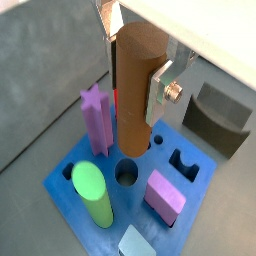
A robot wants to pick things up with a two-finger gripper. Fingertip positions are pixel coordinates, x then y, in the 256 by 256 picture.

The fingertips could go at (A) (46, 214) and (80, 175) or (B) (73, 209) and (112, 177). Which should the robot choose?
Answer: B

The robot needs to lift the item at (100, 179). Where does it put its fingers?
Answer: [[76, 212], [108, 175]]

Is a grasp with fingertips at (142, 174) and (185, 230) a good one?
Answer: Yes

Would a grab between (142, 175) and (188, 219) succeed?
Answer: Yes

